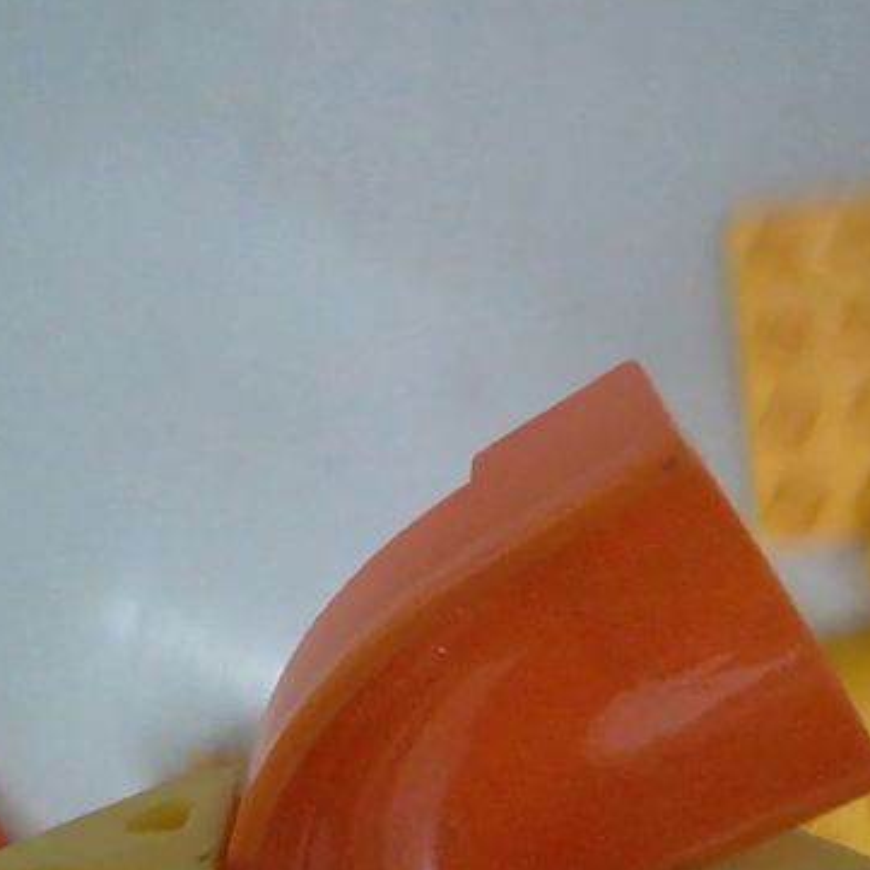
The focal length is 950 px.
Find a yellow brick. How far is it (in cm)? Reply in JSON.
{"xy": [825, 271], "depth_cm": 17.2}
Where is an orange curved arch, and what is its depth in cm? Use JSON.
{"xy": [567, 695], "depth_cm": 6.9}
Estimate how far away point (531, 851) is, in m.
0.07
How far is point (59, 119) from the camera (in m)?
0.21
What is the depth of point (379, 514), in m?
0.21
